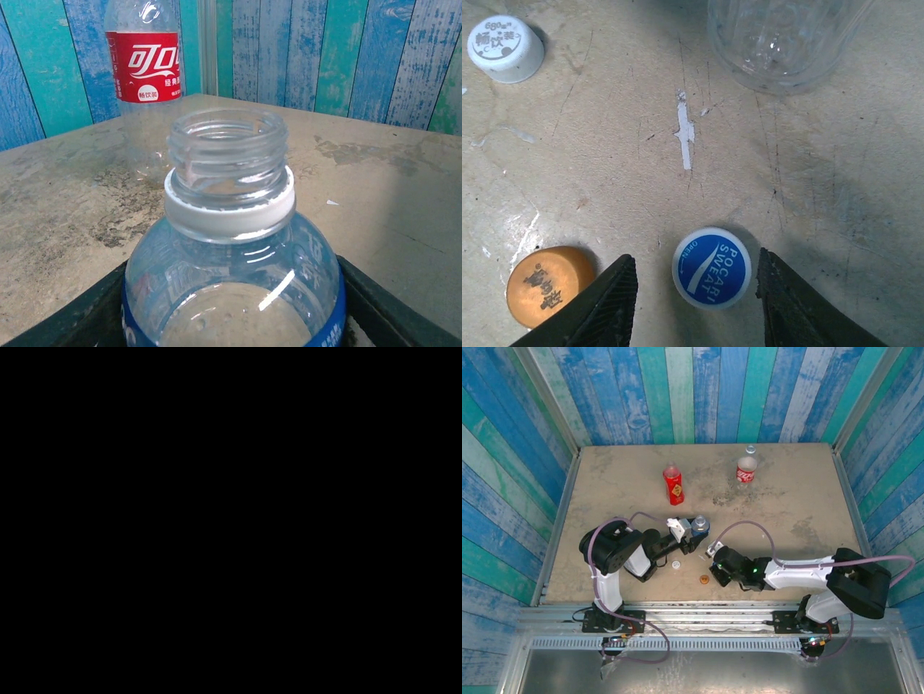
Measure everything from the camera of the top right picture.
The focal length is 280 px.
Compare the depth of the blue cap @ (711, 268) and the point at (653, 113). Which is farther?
The point at (653, 113) is the more distant one.
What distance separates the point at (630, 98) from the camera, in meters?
Somewhere near 0.133 meters.
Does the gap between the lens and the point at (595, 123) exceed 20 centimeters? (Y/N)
N
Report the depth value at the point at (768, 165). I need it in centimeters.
Around 12.5 centimeters.
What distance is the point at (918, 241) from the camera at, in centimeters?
11.8 centimeters.
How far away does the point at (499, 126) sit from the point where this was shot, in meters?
Depth: 0.131 meters.
